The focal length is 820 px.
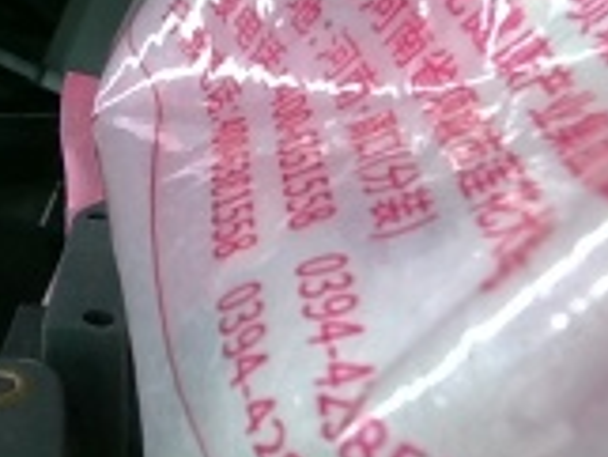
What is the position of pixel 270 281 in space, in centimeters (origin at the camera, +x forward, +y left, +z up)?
(7.4, 0.3, -0.5)

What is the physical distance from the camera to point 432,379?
6.0cm

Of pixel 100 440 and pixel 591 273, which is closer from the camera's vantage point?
pixel 591 273

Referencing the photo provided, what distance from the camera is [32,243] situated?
167.6 cm

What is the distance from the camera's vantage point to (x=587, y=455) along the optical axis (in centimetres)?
5.7

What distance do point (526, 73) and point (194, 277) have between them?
0.035m

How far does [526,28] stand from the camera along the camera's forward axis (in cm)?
7.0

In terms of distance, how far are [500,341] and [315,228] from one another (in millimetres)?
21

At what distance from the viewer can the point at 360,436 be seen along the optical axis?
0.062m

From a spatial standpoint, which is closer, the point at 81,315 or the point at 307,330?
the point at 307,330

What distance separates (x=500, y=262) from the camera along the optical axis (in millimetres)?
61

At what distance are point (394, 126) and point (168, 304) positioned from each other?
2.9 cm

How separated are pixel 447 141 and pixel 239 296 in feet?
0.075

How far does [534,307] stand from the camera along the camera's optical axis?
58 millimetres

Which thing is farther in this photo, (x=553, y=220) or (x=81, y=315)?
(x=81, y=315)

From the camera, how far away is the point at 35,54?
5.401 feet

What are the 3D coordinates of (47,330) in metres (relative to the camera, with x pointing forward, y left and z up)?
(0.091, 0.030, -0.012)

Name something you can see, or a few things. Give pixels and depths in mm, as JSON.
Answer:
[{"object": "bag", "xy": [443, 190], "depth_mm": 68}]
